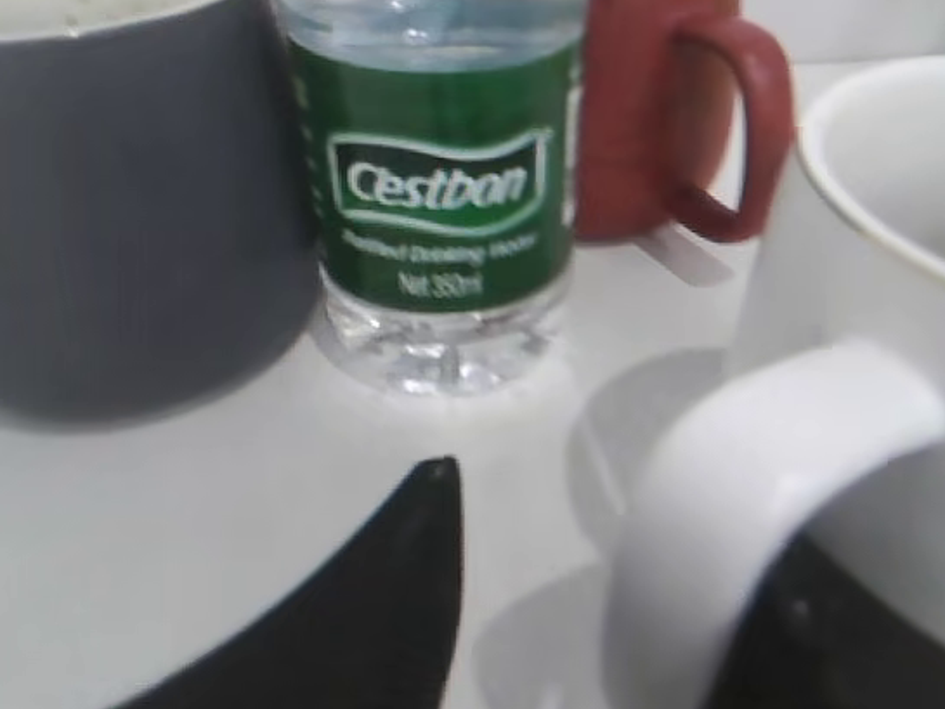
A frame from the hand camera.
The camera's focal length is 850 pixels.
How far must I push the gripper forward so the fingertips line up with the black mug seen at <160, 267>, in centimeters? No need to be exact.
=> 5 centimeters
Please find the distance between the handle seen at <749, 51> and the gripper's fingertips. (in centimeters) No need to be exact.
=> 13 centimeters
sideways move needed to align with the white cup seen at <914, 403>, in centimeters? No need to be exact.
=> right 4 centimeters
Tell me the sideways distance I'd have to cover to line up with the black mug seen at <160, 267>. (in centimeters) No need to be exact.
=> left 8 centimeters
